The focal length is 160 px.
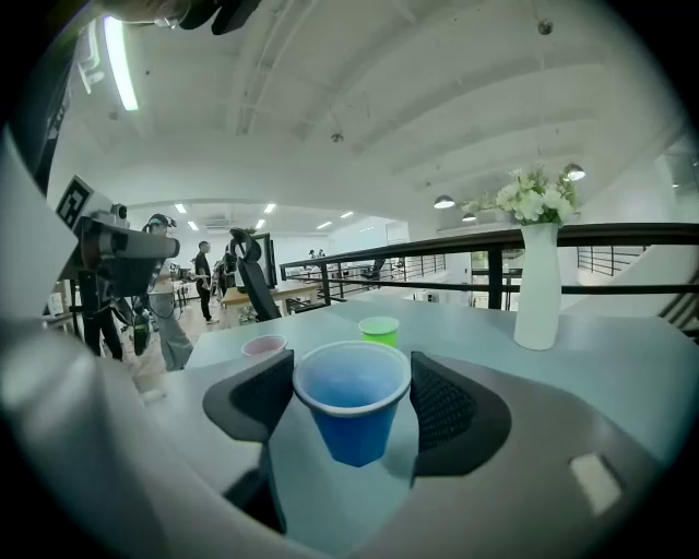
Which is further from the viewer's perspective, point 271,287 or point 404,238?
point 404,238

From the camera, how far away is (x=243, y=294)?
1.25 m

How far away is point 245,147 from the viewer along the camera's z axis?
2.19m

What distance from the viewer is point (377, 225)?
5806 mm

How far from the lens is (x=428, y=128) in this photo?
2.59 metres

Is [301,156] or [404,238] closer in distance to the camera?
[301,156]

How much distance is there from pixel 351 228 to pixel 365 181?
89.19 inches

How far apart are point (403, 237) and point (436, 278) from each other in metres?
2.08

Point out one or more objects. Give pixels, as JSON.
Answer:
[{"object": "blue cup", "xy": [352, 404]}]

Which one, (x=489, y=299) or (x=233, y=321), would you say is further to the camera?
(x=233, y=321)

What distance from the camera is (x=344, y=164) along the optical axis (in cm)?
346.8

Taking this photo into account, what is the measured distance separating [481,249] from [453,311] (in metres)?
0.33

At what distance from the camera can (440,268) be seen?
21.141ft

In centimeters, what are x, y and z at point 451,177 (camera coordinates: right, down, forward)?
(304.9, -295.5, 411.8)

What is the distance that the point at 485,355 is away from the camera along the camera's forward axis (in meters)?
0.25

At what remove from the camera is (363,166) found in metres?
3.79

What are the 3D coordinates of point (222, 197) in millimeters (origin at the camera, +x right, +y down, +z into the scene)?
(-2118, -1282, 2161)

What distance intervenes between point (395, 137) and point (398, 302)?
13.048ft
